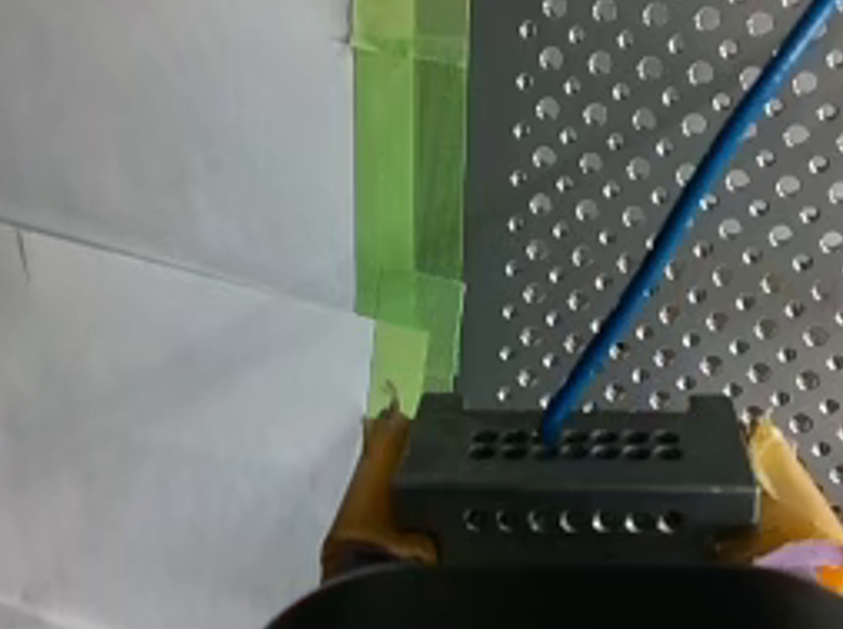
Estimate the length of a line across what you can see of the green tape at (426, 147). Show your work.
Real size ≈ 4.8 cm
Endpoints: (359, 146), (466, 149)
Size in pixels = √((466 - 359)² + (149 - 146)²) = 107 px
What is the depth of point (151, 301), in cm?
48.8
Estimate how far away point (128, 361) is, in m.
0.504
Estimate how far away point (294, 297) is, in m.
0.466
